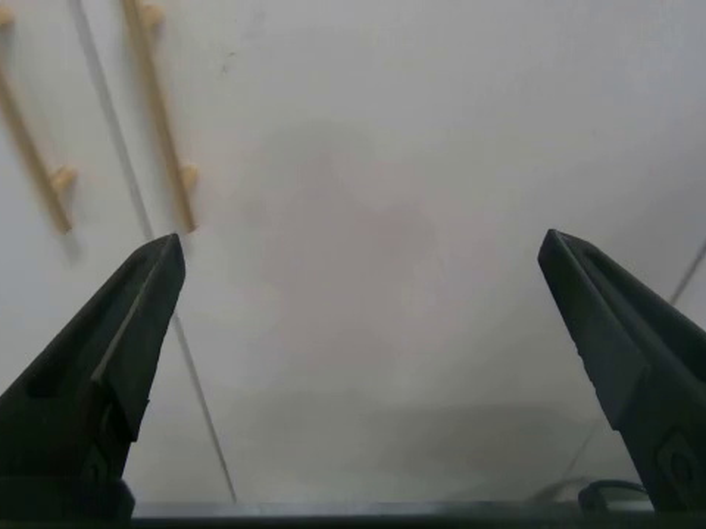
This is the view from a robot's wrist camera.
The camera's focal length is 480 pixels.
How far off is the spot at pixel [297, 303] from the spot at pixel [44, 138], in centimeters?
Best guess: 19.5 cm.

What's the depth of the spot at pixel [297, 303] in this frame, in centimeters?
Approximately 36.2 cm.

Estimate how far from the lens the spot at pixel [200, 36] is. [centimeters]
Roughly 23.5 cm.

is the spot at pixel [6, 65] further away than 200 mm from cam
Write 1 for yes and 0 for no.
1

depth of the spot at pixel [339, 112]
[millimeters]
Somewhere near 267 mm.

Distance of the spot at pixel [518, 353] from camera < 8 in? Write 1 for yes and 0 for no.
0

